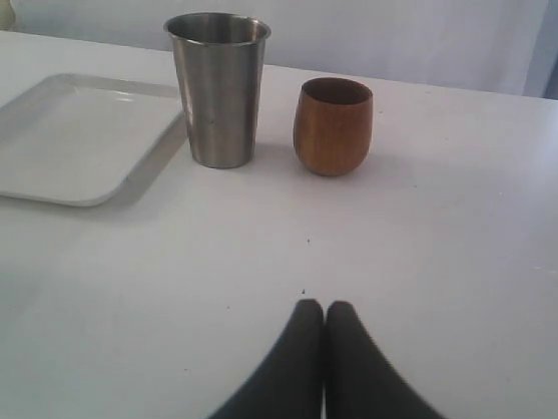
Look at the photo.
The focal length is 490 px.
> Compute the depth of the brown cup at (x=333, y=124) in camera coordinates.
446 mm
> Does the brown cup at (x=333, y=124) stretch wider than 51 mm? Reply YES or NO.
YES
